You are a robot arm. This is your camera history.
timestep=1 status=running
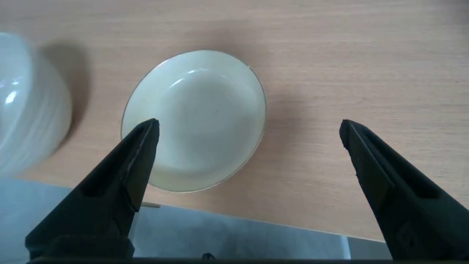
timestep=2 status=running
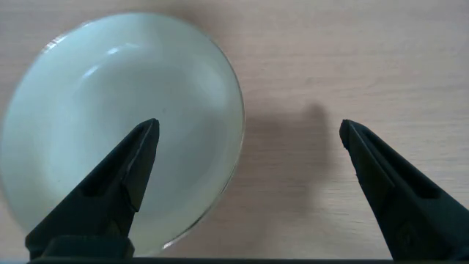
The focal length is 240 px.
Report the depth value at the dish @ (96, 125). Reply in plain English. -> The dish @ (96, 125) has a depth from the camera of 149 mm.
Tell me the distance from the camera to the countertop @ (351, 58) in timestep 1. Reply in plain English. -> The distance between the camera and the countertop @ (351, 58) in timestep 1 comes out to 229 mm.
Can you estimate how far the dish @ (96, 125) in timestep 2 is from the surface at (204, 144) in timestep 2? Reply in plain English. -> The estimated distance from the dish @ (96, 125) in timestep 2 to the surface at (204, 144) in timestep 2 is 71 mm.
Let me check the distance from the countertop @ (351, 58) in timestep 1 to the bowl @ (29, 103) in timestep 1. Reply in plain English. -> From the countertop @ (351, 58) in timestep 1 to the bowl @ (29, 103) in timestep 1 it is 293 mm.
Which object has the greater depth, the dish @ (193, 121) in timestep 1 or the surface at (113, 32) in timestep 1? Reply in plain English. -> Of the pair the dish @ (193, 121) in timestep 1 and the surface at (113, 32) in timestep 1, the one farther out is the surface at (113, 32) in timestep 1.
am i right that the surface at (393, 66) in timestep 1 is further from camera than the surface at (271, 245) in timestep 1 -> No
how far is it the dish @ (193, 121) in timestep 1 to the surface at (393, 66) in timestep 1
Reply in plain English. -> distance from the dish @ (193, 121) in timestep 1 to the surface at (393, 66) in timestep 1 is roughly 192 mm
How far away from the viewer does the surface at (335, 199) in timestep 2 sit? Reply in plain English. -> The picture puts the surface at (335, 199) in timestep 2 at a depth of 128 mm.
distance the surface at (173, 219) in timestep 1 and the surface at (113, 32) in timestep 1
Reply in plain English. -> The real-world distance between the surface at (173, 219) in timestep 1 and the surface at (113, 32) in timestep 1 is approximately 850 mm.
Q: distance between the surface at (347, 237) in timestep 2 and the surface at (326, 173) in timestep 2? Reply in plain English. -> The real-world distance between the surface at (347, 237) in timestep 2 and the surface at (326, 173) in timestep 2 is approximately 34 mm.
